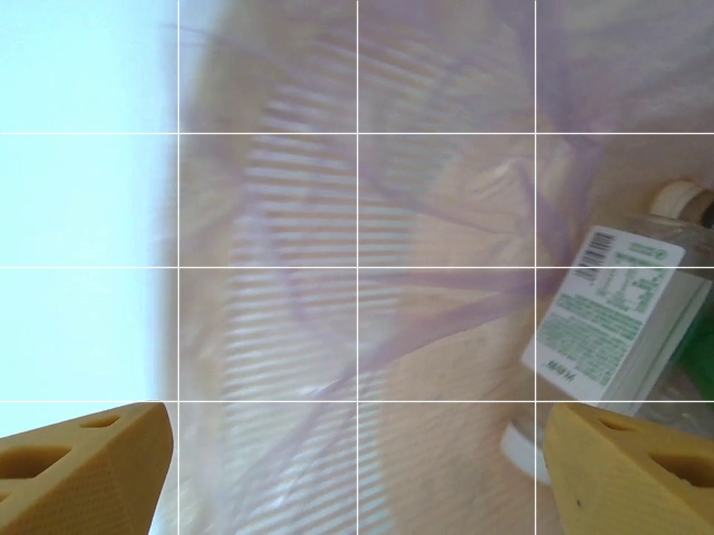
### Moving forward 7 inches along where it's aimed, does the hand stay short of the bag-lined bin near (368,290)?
no

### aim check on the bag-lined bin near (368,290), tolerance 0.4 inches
no

